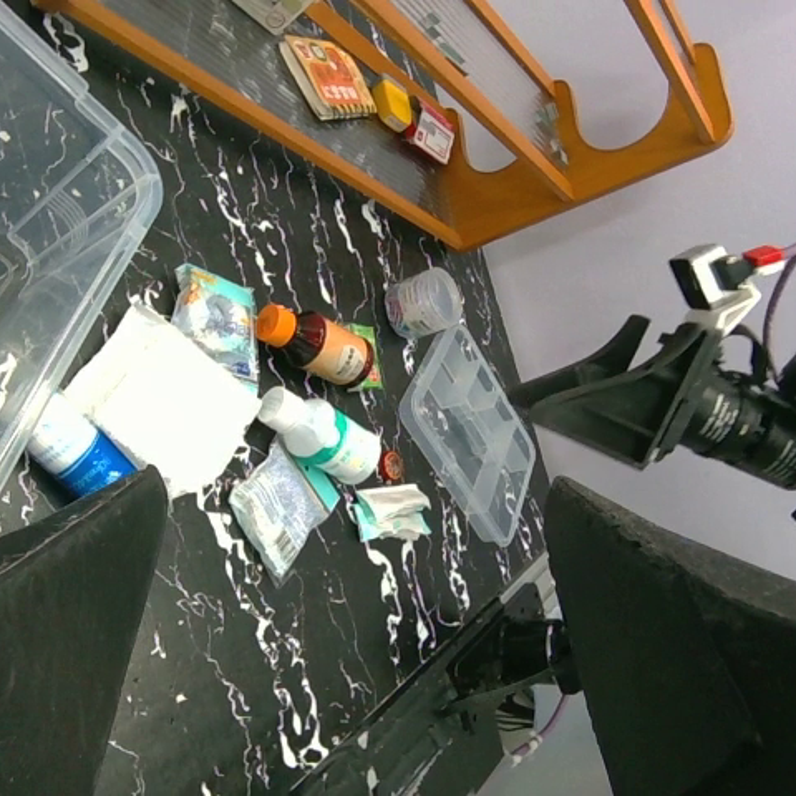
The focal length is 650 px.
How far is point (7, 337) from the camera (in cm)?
32.0
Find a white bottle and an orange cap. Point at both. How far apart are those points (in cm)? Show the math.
White bottle: at (324, 438), depth ≈ 47.3 cm
Orange cap: at (276, 324), depth ≈ 47.1 cm
Difference in the image plane ≈ 9.0 cm
Depth difference = 47.3 - 47.1 = 0.2 cm
Straight-line distance = √(difference in the image plane² + depth difference²) = √(9.0² + 0.2²) = 9.0 cm
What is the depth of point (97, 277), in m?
0.264
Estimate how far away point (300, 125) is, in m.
0.594
